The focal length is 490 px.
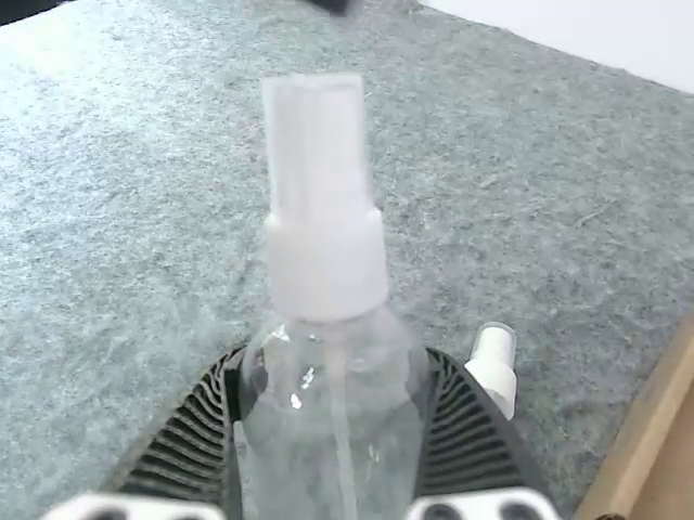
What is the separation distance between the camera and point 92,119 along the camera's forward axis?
37.0 centimetres

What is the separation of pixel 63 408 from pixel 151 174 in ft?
0.52

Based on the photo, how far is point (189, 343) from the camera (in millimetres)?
247

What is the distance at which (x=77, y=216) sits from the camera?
0.30 meters

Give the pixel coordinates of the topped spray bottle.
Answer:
(326, 434)

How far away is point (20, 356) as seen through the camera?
0.805 ft

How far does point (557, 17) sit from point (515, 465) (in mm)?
448

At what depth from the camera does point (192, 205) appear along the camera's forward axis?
30.5 centimetres

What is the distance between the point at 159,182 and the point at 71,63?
0.20 m

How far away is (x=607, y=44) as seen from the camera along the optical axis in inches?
16.38

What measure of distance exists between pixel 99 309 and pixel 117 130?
158 millimetres

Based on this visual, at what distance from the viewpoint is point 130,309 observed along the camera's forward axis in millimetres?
262

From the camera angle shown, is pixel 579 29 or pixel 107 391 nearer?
pixel 107 391

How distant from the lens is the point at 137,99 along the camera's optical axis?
1.261 feet

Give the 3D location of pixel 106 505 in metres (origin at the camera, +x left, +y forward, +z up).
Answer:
(0.034, 0.072, -0.036)

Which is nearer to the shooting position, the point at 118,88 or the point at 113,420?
the point at 113,420

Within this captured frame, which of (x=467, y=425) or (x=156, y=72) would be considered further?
(x=156, y=72)

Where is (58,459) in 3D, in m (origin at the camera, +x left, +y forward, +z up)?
(0.124, 0.214, -0.088)
